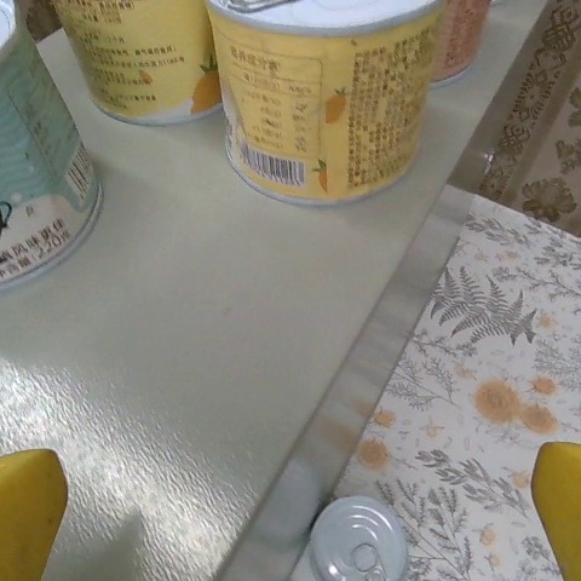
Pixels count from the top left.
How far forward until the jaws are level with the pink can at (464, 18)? 14.1 cm.
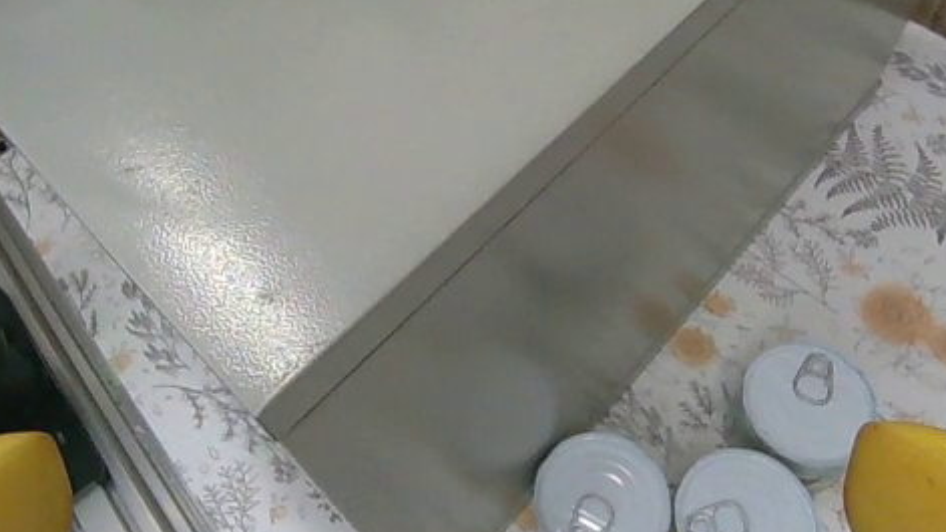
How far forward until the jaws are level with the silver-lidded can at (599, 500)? 24.3 cm.
